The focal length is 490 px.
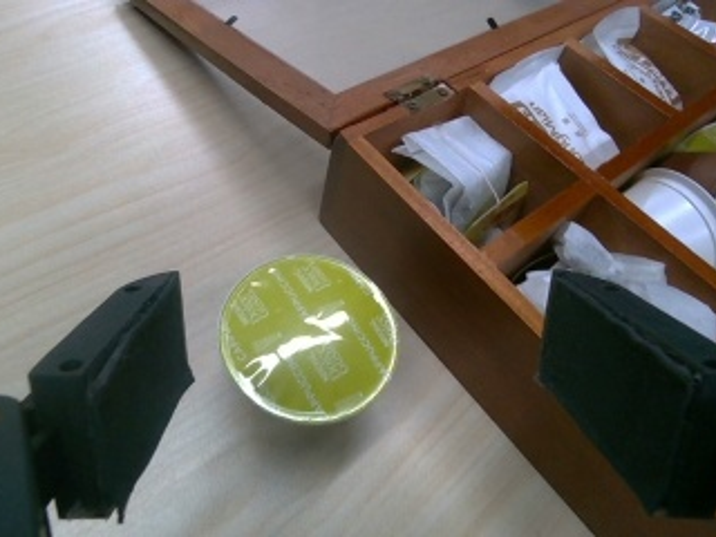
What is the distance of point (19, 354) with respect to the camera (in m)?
0.15

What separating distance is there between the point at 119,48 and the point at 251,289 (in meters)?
0.18

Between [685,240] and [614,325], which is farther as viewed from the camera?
[685,240]

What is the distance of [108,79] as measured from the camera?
0.23m

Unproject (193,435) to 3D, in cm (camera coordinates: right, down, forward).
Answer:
(-5.4, 5.4, 15.4)

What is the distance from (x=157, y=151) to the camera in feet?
0.69

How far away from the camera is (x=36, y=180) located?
0.19 meters

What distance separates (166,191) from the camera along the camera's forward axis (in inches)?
7.91

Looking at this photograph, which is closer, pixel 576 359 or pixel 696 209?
pixel 576 359

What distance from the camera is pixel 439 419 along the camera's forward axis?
173 millimetres

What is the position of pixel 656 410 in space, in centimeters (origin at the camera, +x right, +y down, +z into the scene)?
(4.1, 2.0, 7.1)

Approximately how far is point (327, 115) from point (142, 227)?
8.7 cm

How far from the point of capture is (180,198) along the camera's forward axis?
200 millimetres

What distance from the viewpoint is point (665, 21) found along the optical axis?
250mm

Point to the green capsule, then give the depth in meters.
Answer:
(307, 336), 0.140 meters

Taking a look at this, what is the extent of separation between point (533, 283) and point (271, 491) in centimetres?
10.7

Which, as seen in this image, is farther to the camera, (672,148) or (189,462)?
(672,148)

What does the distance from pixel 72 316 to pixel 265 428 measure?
8.0 cm
